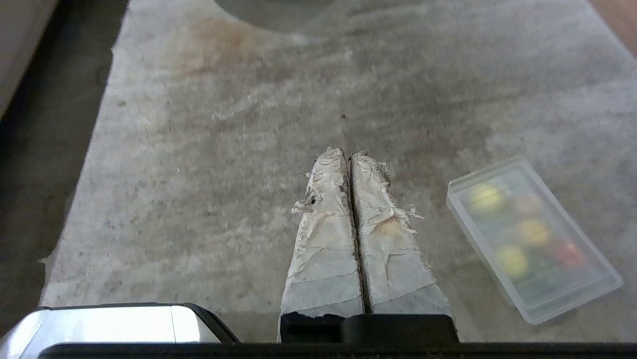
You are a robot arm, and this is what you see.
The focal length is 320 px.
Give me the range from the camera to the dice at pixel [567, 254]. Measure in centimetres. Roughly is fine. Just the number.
59
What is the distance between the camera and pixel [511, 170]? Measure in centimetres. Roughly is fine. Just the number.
67
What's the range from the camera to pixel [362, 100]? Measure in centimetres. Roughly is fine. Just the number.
87
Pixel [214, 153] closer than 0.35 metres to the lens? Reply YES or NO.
NO
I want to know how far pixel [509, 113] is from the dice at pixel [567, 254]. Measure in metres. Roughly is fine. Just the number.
0.38
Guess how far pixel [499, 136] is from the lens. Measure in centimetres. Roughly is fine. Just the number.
78
